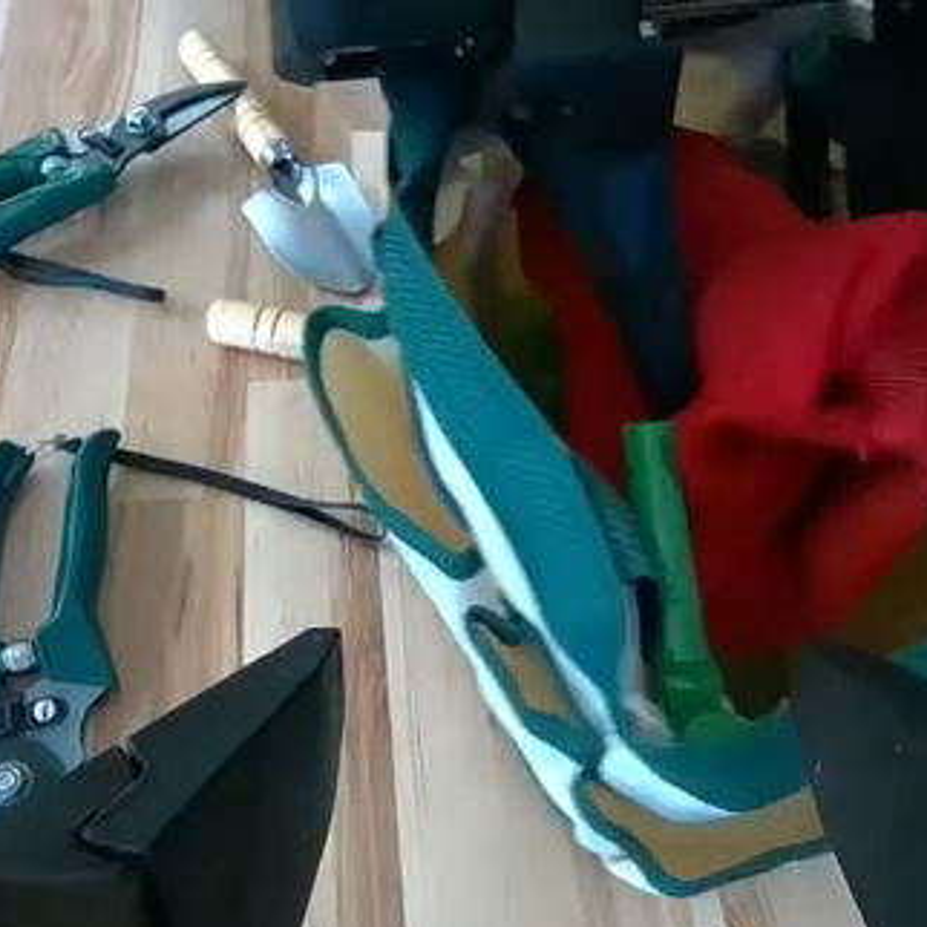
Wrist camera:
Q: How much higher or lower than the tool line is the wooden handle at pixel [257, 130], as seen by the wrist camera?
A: 80 mm up
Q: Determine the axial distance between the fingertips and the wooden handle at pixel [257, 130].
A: 347 mm
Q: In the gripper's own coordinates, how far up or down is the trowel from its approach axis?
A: 45 mm up
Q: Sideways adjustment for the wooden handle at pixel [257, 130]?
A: 111 mm left
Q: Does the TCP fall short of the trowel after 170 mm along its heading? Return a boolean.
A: true
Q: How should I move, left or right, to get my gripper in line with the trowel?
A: left
